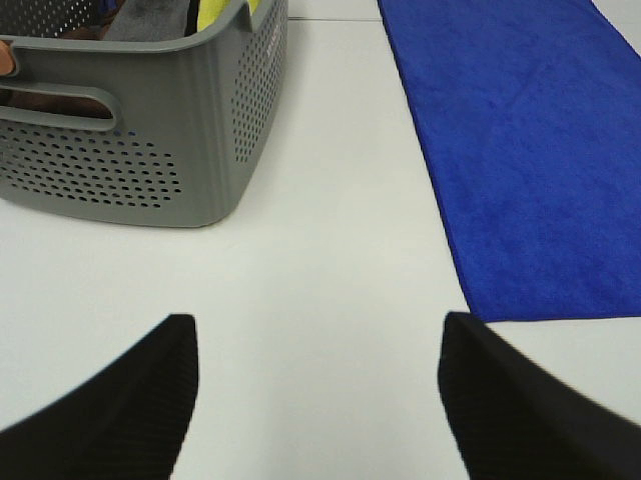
**move needed by the fingertips to reach the grey cloth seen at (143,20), gripper frame
Roughly is fine. Don't use digits.**
left: sixteen centimetres, up: eight centimetres and forward: thirty-nine centimetres

